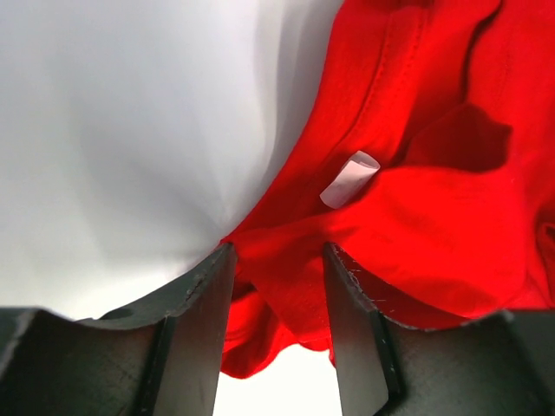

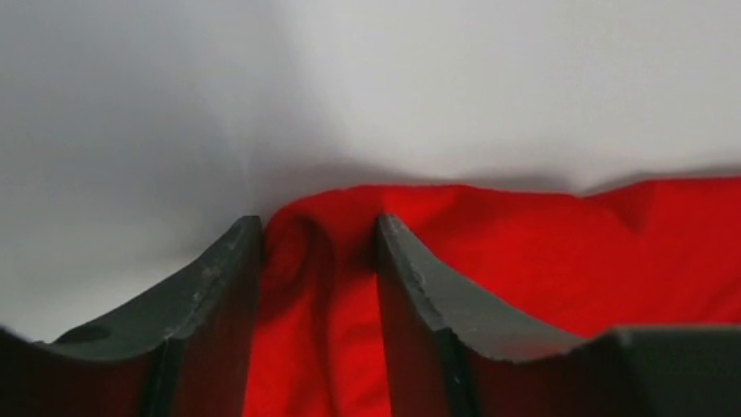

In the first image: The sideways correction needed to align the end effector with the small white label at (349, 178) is 3 centimeters right.
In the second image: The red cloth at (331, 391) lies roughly 5 centimeters from the fingertips.
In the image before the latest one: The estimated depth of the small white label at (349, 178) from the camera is 13 centimeters.
